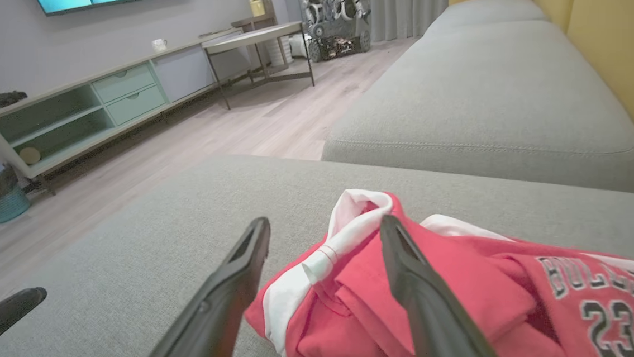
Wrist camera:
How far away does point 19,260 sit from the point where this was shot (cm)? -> Estimated at 108.5 cm.
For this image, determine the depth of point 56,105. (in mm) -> The depth is 1685 mm.
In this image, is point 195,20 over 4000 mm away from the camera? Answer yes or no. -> no
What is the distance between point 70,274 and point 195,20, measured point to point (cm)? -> Looks like 282.2 cm.
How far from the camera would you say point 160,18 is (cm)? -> About 231.2 cm from the camera.
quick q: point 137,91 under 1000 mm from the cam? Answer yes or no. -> no
